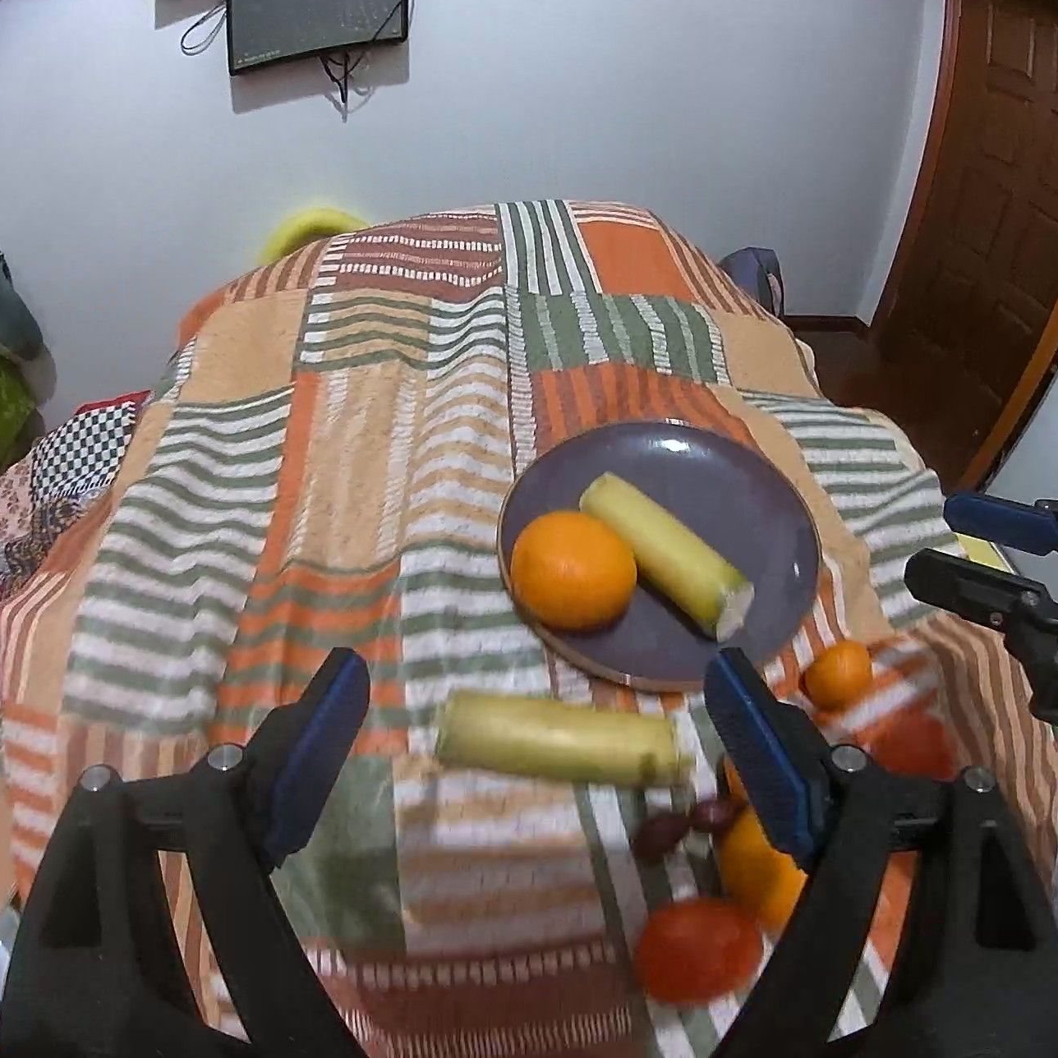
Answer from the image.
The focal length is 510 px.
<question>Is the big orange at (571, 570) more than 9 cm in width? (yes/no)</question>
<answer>No</answer>
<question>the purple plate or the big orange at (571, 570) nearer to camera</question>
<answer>The big orange</answer>
